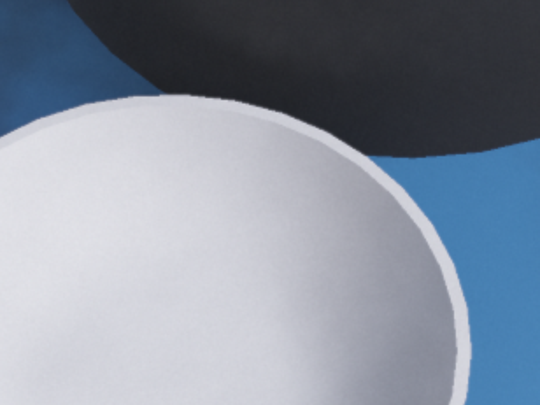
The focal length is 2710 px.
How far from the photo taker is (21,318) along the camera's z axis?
0.630 m

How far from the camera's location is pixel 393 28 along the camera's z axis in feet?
2.043

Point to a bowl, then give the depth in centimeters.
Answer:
[163, 355], 62.6 centimeters

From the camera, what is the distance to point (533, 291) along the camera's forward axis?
0.643m

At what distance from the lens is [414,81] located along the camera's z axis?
0.639 meters

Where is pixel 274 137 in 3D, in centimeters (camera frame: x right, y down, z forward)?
(0.1, -1.5, 63.6)

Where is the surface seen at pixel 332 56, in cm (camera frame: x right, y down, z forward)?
(1.5, -3.4, 63.4)

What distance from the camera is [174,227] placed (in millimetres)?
642

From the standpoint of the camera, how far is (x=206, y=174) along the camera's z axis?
641 millimetres

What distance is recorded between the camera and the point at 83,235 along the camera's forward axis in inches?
25.18

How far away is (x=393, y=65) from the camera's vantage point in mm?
634
